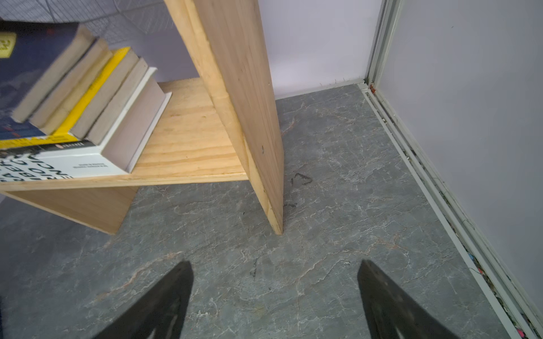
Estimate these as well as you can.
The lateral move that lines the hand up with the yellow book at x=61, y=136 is 22 cm left.
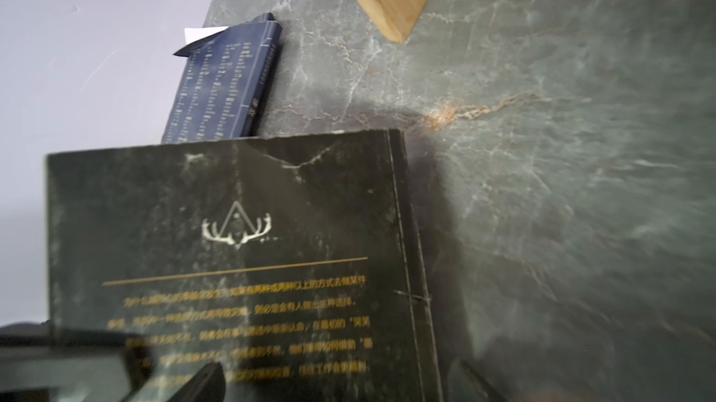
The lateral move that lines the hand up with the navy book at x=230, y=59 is 9 cm left.
